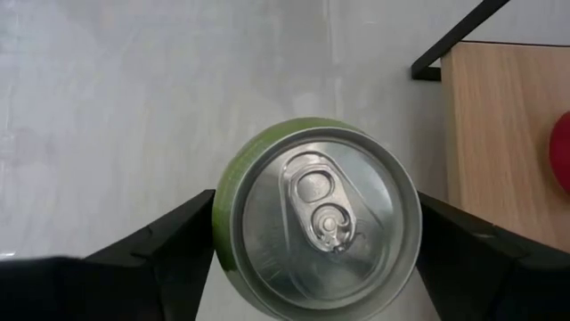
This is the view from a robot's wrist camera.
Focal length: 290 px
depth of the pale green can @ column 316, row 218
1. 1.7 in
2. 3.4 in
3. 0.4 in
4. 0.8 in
2
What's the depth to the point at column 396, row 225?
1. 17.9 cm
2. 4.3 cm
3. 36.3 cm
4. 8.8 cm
4
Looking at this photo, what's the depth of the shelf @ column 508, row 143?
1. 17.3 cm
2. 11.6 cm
1
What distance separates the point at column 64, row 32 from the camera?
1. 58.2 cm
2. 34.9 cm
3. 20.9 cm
3
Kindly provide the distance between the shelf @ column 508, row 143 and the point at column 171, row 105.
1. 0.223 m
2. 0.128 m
1
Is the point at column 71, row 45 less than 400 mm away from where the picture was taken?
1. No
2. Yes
2
